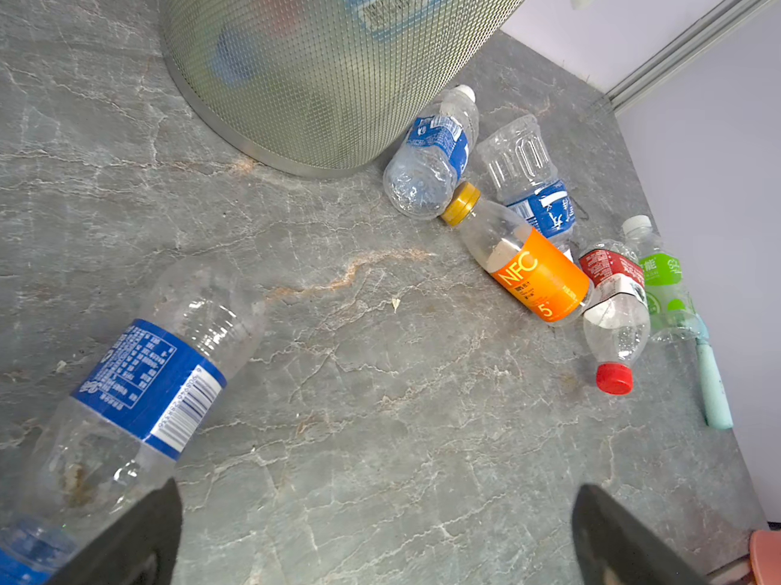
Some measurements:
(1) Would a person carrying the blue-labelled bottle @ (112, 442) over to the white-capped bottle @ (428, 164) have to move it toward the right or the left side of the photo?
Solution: Right
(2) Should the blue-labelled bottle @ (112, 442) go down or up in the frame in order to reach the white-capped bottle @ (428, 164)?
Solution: Up
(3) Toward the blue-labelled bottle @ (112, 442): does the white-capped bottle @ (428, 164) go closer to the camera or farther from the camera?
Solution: Closer
